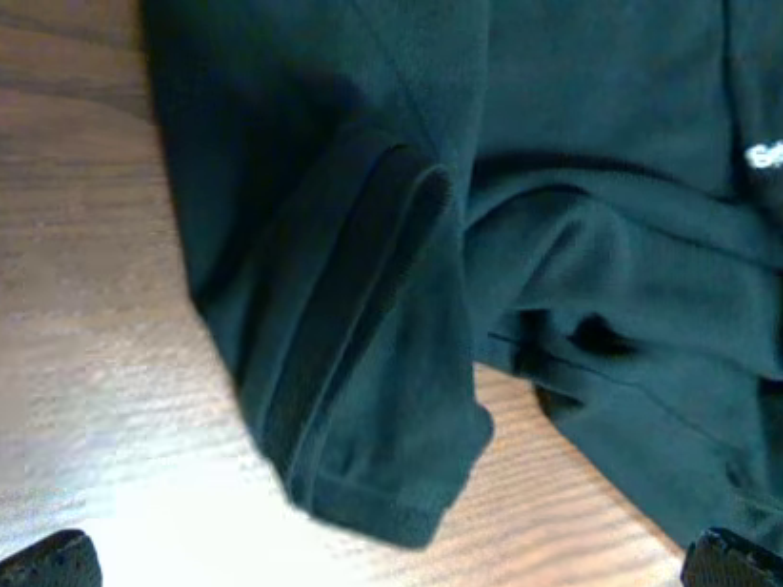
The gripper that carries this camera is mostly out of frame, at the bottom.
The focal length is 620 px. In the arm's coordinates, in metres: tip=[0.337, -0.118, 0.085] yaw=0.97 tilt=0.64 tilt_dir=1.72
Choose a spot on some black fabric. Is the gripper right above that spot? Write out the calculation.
Black fabric: at (587, 193)
Going straight down, the gripper lands at: (230, 445)
Error right in the image ≈ 0.110 m
Error up in the image ≈ 0.079 m
Image right, in the arm's axes = (cos(yaw), sin(yaw)) = (cos(0.97), sin(0.97)) = (0.565, 0.825)
Image up, in the arm's axes = (-sin(yaw), cos(yaw)) = (-0.825, 0.565)
Move = error right × image right + error up × image up = 0.110 × (0.565, 0.825) + 0.079 × (-0.825, 0.565) = (-0.003, 0.135) m
Target = tip + move = (0.337, -0.118) + (-0.003, 0.135) = (0.334, 0.017) m
Length of the move = √((-0.003)² + 0.135²) = 0.135 m
Lined up (within 0.02 m)? 0.135 ≥ 0.02, so no
